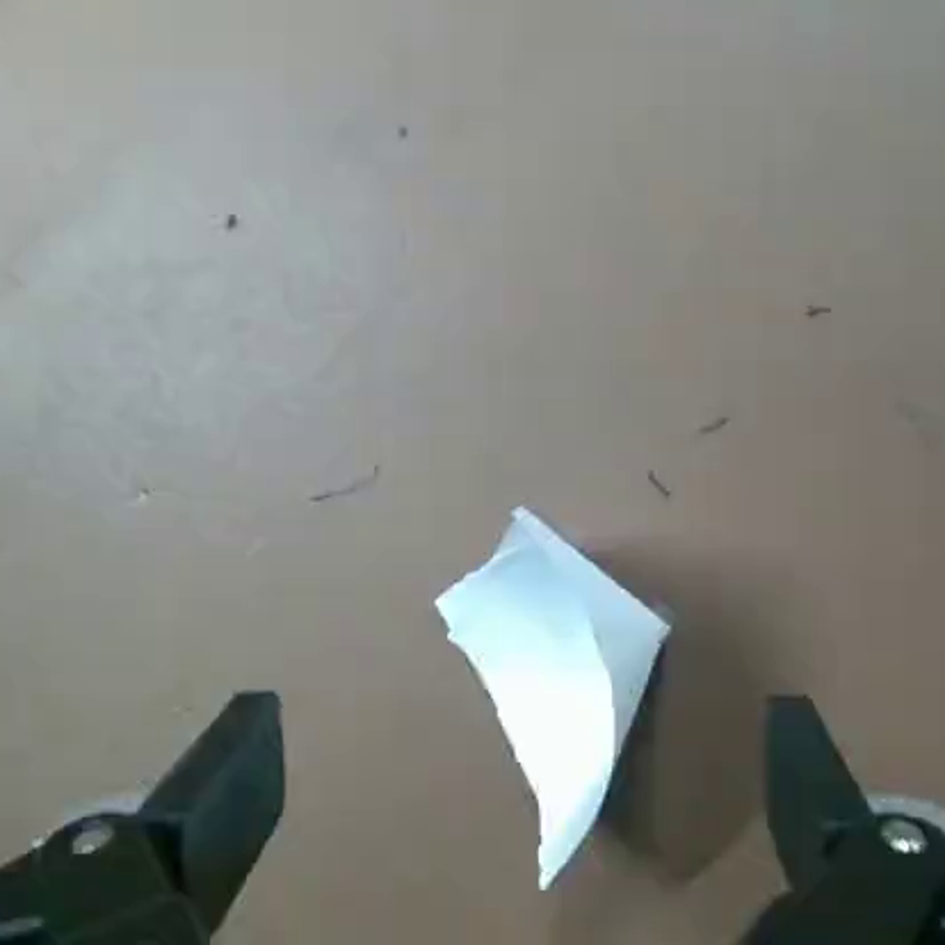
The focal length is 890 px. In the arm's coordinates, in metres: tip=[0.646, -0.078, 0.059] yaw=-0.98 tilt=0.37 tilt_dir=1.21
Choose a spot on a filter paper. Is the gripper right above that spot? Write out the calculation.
Filter paper: pixel (562, 683)
Going straight down, the gripper lands at: (566, 690)
Gap right in the picture ≈ -0.002 m
Gap up in the picture ≈ 0.001 m
Picture right, in the arm's axes = (cos(yaw), sin(yaw)) = (cos(-0.98), sin(-0.98)) = (0.557, -0.830)
Picture up, in the arm's axes = (-sin(yaw), cos(yaw)) = (0.830, 0.557)
Move = gap right × picture right + gap up × picture up = -0.002 × (0.557, -0.830) + 0.001 × (0.830, 0.557) = (0.000, 0.002) m
Target = tip + move = (0.646, -0.078) + (0.000, 0.002) = (0.646, -0.076) m
Distance to move = √(0.000² + 0.002²) = 0.002 m
Lined up (within 0.02 m)? 0.002 < 0.02, so yes
